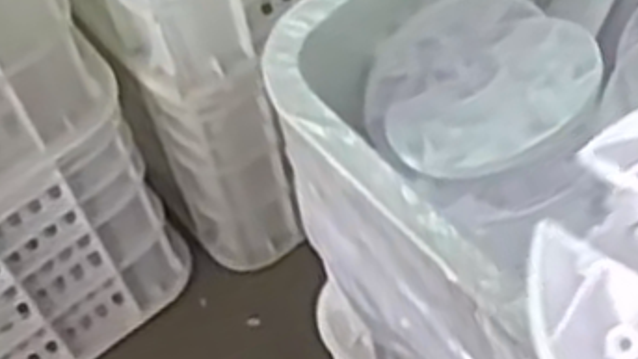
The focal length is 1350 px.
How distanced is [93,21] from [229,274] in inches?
12.51

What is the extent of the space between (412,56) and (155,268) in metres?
0.513

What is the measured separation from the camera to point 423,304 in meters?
0.596

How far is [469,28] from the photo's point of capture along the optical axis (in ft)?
2.173

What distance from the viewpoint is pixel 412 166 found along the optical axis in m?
0.626

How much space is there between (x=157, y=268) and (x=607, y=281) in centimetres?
79.0

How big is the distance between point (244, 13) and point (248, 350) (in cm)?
36.4

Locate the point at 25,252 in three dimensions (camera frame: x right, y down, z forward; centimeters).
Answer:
(-20.7, 5.1, 99.7)

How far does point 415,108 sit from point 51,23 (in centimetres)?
28.4

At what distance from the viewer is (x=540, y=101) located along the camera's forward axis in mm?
629

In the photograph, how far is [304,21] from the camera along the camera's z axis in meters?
0.606

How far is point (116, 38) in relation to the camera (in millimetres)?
942

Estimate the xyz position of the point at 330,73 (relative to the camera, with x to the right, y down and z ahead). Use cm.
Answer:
(0.6, -5.1, 65.1)

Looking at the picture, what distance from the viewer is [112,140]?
97.3 cm

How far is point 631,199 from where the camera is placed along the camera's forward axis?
38.2 centimetres

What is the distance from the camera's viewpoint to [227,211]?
3.598 ft

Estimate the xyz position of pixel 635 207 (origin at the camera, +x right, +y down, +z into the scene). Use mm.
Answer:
(91, 8, 381)
